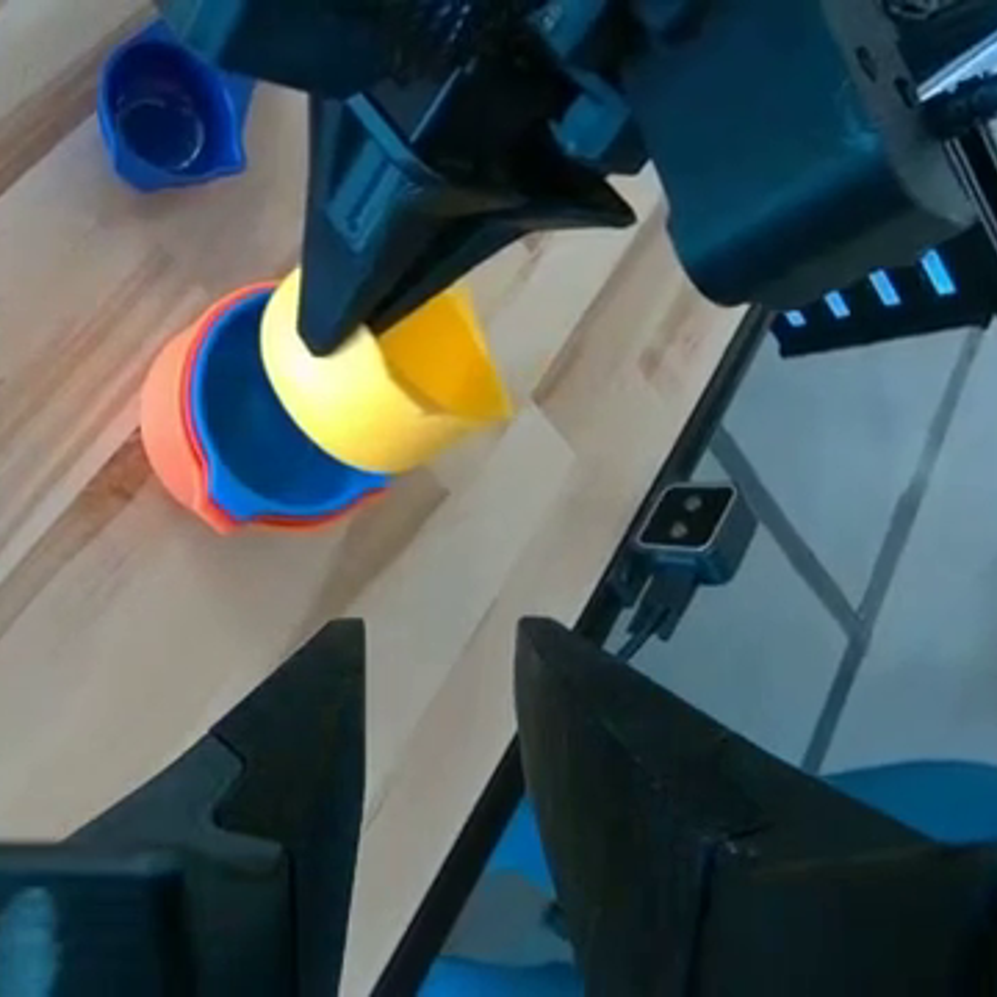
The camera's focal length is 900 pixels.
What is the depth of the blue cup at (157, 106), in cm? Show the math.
Physical span ≈ 5.3 cm
Edges: (101, 101), (244, 116)
Span in pixels = sqrt((244 - 101)^2 + (116 - 101)^2) = 144 px
Distance from the camera = focal length * physical span / span in pixels = 900 * 5.3 / 144 = 33.1 cm
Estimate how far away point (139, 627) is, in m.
0.331
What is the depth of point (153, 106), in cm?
33.4
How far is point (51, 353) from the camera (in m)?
0.318
